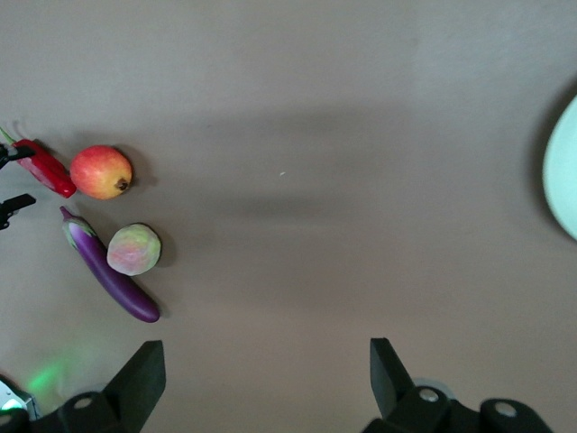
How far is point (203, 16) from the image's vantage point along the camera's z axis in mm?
427

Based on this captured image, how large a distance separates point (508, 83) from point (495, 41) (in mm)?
44

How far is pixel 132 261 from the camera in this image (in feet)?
1.707

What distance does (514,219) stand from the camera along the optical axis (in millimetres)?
401

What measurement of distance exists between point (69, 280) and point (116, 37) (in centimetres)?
45.3

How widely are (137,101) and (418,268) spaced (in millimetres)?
451

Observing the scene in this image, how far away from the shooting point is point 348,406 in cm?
56.8

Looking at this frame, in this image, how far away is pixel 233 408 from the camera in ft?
2.128

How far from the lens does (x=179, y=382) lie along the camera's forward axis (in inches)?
26.37

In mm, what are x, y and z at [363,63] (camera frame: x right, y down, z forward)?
(83, -174, 392)

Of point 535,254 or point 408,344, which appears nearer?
point 535,254

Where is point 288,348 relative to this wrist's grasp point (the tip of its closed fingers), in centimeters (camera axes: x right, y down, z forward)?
(0.8, 15.1, 39.9)

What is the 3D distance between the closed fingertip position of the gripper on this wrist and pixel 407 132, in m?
0.323

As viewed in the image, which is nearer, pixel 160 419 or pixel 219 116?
pixel 219 116

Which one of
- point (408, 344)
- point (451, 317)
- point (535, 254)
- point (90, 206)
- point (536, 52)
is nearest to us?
point (536, 52)

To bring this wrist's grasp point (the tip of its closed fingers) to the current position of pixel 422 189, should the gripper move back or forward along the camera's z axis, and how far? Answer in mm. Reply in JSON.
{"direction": "forward", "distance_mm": 257}

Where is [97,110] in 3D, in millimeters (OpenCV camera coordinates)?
(-288, -160, 517)

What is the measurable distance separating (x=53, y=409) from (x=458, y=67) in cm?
108.4

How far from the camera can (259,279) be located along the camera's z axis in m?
0.534

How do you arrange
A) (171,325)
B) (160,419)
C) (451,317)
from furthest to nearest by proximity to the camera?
(160,419) → (171,325) → (451,317)

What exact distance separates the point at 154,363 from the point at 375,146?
352 mm

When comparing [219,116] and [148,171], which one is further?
[148,171]

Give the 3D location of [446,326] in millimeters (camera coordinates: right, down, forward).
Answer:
(212, 147, 471)

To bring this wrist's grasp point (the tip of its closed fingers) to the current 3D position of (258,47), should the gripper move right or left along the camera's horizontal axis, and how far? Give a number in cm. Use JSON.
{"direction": "left", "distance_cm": 2.8}

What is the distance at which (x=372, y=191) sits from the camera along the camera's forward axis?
438 millimetres

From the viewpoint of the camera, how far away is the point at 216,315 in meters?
0.584

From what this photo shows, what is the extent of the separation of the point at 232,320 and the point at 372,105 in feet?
1.301
